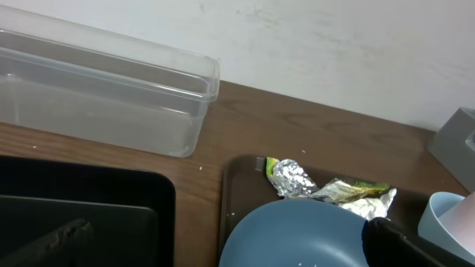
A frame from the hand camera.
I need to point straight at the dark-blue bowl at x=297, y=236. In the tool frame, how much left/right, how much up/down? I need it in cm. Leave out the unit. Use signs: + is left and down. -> -7.2, 15.2
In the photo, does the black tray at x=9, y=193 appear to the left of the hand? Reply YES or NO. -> YES
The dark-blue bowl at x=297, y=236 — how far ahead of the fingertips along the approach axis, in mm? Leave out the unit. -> 145
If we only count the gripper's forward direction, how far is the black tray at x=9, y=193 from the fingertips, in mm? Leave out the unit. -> 138
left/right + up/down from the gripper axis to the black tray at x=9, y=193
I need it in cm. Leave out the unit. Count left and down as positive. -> 20.0, 9.2
